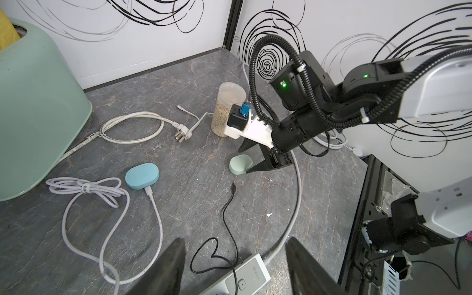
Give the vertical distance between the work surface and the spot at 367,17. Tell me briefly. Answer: It's 28.2 cm up.
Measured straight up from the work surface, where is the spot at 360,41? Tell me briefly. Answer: Its height is 23.5 cm.
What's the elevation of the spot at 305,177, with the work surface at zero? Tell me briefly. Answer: Its height is 0.0 cm.
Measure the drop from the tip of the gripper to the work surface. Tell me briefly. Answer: I'd estimate 25.6 cm.
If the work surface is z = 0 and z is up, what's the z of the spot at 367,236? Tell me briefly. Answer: It's 1.9 cm up.
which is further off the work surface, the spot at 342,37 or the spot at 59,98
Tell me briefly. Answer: The spot at 342,37 is higher.
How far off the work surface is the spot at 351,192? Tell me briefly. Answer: Its height is 0.0 cm.
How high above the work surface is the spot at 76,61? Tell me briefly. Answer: It's 4.7 cm up.
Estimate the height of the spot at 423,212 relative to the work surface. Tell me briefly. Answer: It's 14.8 cm up.
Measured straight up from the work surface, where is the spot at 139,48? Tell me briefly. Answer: It's 4.6 cm up.
